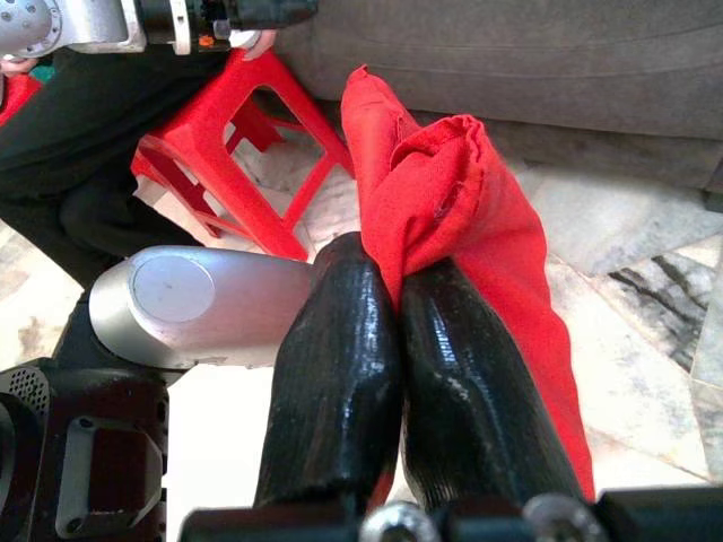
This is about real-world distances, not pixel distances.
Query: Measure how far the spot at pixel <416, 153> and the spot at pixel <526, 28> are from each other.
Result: 63.3 cm.
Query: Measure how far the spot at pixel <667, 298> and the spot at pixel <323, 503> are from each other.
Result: 91.2 cm.
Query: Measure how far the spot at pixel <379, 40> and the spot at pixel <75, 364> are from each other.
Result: 61.2 cm.
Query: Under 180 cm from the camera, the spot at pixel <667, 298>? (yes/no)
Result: Yes.
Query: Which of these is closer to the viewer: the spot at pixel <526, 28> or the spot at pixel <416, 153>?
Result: The spot at pixel <416, 153>.
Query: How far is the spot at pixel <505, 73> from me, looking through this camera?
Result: 69.2 cm.
